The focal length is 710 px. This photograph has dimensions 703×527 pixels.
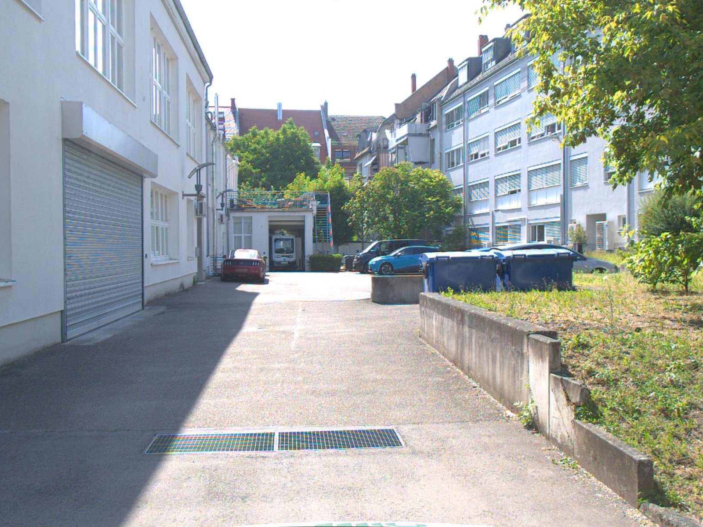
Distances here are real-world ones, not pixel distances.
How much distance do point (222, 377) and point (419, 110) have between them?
58427 millimetres

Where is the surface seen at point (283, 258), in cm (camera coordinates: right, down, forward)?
(-471, -35, 4899)

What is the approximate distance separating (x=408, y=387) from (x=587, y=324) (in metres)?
2.10

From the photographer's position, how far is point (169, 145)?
21.6m

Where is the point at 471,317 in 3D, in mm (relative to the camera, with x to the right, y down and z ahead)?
(1415, 610, 8436)

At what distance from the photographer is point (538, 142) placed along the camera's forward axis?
1673 inches

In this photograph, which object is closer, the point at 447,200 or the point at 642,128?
the point at 642,128

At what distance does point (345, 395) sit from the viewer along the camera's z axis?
7652mm

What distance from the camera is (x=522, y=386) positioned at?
6.61 metres

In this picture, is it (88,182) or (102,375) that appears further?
(88,182)

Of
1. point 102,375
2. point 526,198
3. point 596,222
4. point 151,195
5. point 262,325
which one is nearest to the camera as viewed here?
point 102,375

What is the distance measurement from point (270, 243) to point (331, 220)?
37.8ft

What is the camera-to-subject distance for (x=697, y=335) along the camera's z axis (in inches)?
250

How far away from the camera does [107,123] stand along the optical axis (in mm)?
14307

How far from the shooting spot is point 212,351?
10708 millimetres

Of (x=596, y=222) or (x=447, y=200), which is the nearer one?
(x=596, y=222)

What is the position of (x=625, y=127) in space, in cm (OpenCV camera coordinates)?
(359, -171, 941)

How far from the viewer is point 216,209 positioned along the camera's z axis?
134 ft

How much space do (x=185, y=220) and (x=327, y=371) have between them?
16995 millimetres

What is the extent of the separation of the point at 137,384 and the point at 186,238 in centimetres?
1911

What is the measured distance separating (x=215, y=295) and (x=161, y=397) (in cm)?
1489

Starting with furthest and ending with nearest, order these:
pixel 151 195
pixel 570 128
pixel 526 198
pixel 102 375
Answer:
pixel 526 198, pixel 151 195, pixel 570 128, pixel 102 375

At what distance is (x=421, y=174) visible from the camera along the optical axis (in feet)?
181
